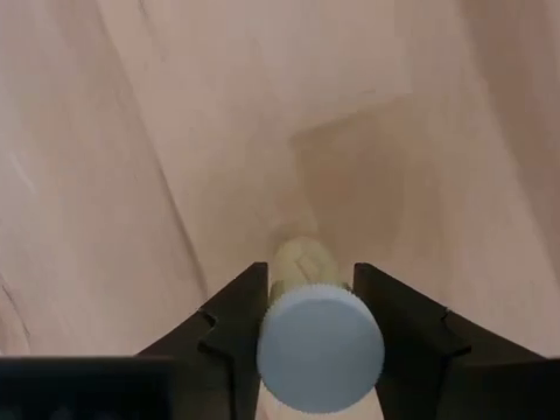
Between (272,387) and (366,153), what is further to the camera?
(366,153)

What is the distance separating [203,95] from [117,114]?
3.0 cm

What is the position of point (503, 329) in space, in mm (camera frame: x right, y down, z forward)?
(78, 42, 131)

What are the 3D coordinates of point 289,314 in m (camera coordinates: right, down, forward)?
(0.002, 0.019, 0.070)

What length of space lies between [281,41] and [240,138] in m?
0.03

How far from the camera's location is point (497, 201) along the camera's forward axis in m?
0.12

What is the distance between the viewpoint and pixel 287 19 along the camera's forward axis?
11.9cm

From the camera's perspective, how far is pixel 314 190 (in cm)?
12.7

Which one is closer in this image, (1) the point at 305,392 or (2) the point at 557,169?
(1) the point at 305,392

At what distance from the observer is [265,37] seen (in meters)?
0.12

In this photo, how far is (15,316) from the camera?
0.14 m

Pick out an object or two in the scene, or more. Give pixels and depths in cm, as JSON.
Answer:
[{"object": "white cap", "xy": [321, 333], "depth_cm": 7.0}]

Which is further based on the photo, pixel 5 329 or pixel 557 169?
pixel 5 329

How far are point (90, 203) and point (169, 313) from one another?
0.05 m

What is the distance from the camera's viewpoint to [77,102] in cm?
12.7

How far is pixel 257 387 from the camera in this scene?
0.09 metres

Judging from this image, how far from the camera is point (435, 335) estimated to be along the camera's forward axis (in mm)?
65

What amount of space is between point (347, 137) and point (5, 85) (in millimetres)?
117
